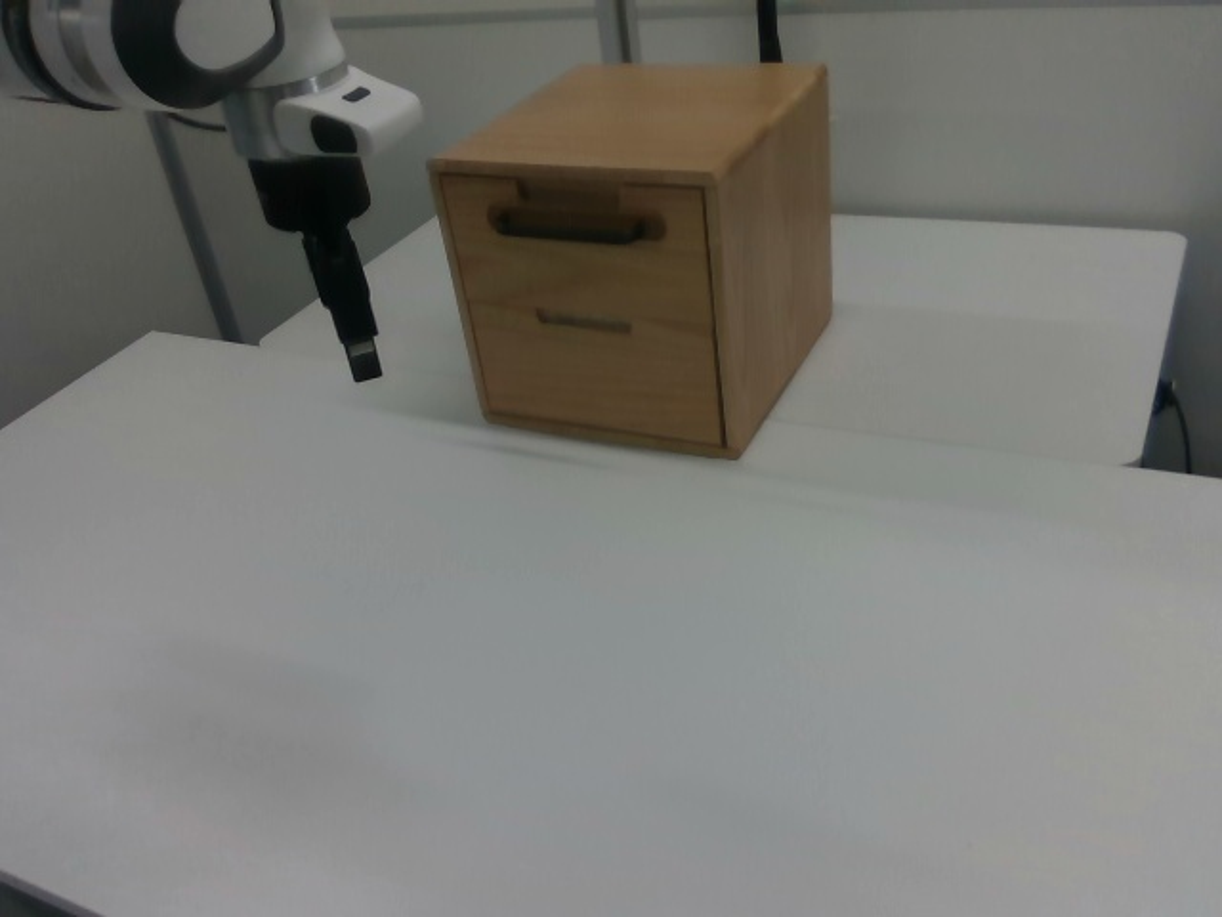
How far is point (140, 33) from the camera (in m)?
0.632
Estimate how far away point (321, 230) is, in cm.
79.5
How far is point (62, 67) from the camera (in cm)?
66.6
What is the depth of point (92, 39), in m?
0.637
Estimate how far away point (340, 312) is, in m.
0.793
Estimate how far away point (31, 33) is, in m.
0.662
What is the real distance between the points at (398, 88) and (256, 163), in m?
0.114
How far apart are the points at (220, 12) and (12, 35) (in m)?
0.127
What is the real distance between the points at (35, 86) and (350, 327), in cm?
23.8
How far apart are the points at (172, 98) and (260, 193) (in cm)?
13.4
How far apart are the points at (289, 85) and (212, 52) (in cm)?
7.8
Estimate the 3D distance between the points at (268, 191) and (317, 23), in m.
0.117
